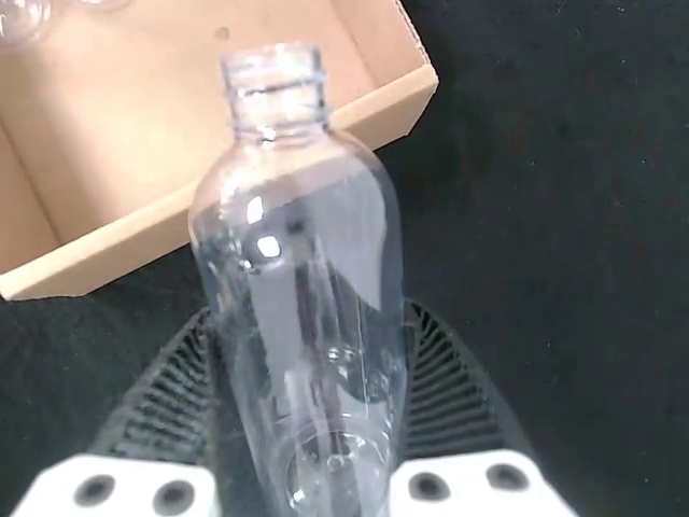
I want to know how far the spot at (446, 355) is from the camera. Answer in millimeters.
about 106 millimeters
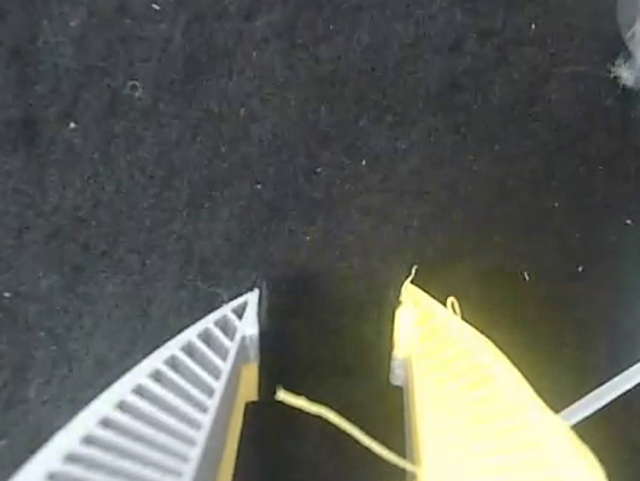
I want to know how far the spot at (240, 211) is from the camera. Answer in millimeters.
about 138 millimeters
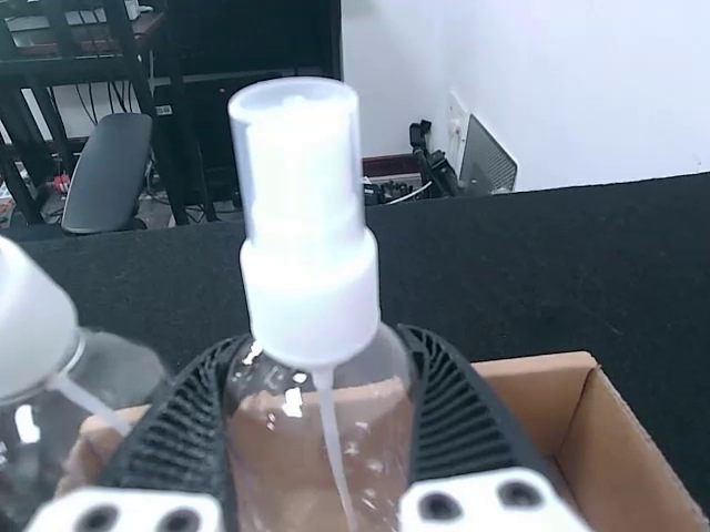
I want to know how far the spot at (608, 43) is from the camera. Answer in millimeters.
about 705 millimeters
